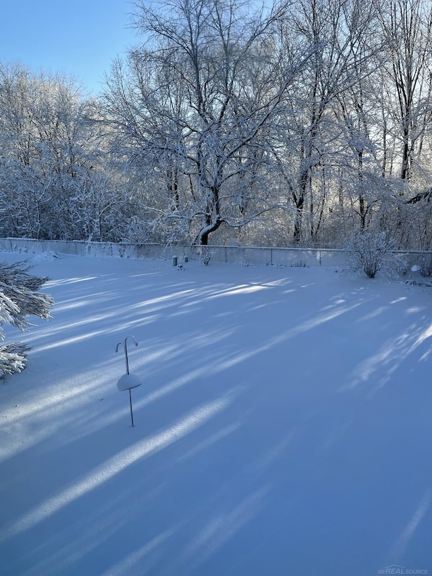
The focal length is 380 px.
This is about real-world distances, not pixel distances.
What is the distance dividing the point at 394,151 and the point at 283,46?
650 cm

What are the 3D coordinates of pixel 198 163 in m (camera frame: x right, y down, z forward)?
(-0.64, -4.63, 14.32)

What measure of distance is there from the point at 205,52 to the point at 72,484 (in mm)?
14919

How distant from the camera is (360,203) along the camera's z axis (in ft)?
55.2

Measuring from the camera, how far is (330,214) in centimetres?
1872

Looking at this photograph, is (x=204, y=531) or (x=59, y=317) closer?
(x=204, y=531)

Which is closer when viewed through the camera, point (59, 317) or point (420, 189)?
point (59, 317)

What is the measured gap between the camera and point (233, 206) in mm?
14773

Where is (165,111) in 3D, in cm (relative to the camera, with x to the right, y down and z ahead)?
(-190, -659, 1433)

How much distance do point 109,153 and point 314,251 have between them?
28.1ft

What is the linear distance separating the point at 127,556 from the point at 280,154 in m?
13.6

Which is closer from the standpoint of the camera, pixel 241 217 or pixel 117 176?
pixel 241 217

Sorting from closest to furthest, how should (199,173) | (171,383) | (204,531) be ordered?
(204,531) < (171,383) < (199,173)

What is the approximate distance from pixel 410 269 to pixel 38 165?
21490 millimetres

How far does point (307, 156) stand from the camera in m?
15.2

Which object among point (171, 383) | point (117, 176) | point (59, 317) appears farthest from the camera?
point (117, 176)

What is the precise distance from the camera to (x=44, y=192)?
21828 mm

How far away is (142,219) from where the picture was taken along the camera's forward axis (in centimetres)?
1961

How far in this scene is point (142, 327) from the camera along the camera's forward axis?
6.70 m

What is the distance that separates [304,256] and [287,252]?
61 cm

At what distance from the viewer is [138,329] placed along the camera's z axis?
21.5 feet

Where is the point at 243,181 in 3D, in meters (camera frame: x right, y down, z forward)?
(1.03, -3.98, 14.44)

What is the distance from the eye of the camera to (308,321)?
273 inches
